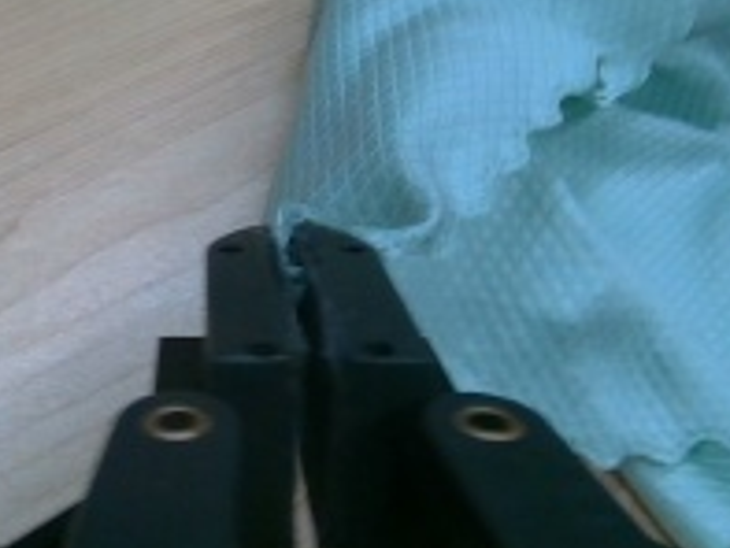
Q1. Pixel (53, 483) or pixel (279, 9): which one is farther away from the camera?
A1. Pixel (279, 9) is the farther one.

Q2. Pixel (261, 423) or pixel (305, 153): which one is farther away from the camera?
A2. Pixel (305, 153) is the farther one.

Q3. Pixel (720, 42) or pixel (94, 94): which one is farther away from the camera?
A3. Pixel (720, 42) is the farther one.

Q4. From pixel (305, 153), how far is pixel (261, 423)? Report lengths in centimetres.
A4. Just about 10.1 centimeters.

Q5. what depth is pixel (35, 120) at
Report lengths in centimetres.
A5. 18.0 centimeters, roughly.

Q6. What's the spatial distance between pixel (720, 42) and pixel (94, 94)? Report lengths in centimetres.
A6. About 16.5 centimeters.

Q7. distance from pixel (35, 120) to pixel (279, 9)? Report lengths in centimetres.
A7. ~7.5 centimeters

